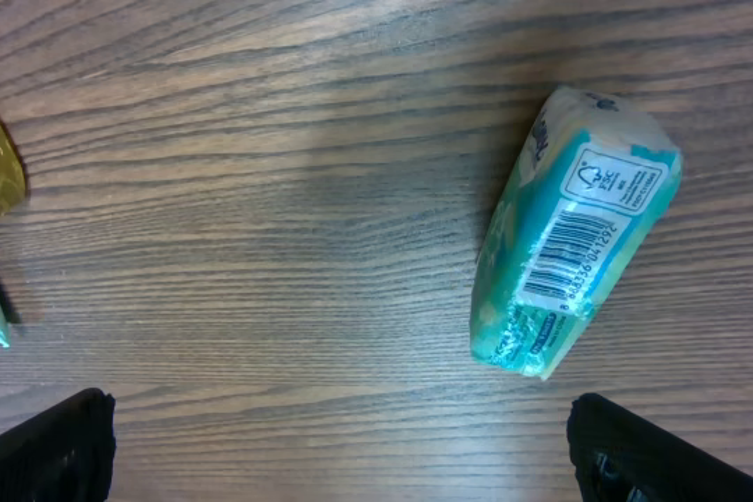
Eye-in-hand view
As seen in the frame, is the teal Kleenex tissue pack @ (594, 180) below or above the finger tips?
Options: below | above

above

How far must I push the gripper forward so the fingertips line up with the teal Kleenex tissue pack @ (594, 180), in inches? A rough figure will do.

1 inch.

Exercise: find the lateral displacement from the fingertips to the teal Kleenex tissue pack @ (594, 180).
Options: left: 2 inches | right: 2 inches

right: 2 inches

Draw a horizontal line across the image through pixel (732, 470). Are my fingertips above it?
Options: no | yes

yes

